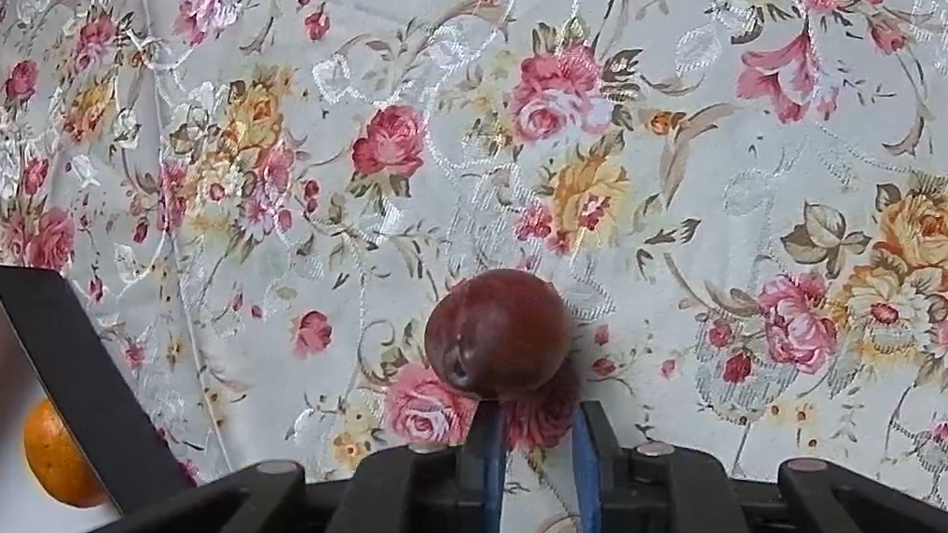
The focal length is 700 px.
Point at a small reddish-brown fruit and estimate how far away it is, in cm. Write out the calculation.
Location: (501, 329)
Edges: (425, 334), (570, 334)
Apparent span = 570 - 425 = 145 px
Physical span ~ 2.9 cm
Depth = focal length * physical span / apparent span = 700 * 2.9 / 145 = 14.0 cm
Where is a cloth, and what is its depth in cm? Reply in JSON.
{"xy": [833, 31], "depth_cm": 17.2}
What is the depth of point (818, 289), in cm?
17.0
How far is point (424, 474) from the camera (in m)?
0.10
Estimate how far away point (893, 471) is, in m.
0.16
